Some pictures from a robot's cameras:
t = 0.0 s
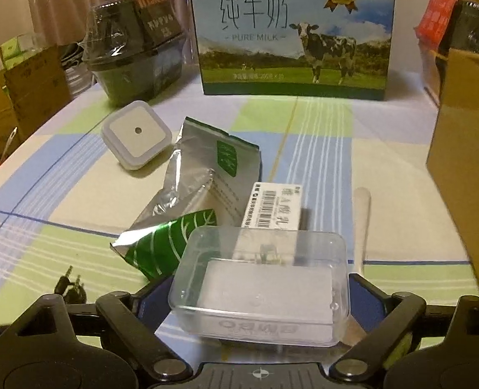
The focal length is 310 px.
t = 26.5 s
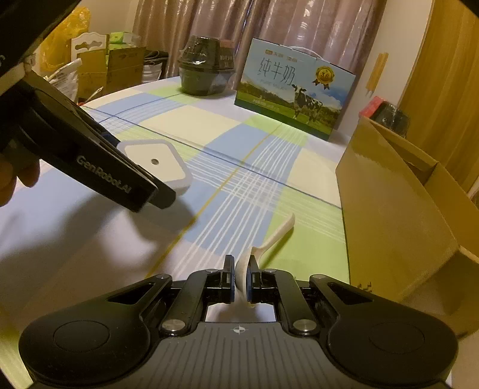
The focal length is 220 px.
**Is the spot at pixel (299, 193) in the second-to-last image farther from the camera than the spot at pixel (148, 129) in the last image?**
no

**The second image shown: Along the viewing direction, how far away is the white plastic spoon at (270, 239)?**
0.232 m

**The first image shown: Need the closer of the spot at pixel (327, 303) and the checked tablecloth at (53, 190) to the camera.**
the spot at pixel (327, 303)

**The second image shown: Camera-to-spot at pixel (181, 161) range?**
0.214 m

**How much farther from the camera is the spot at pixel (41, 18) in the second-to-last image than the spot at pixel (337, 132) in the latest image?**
0.645 m

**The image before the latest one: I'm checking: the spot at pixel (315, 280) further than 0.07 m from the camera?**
yes

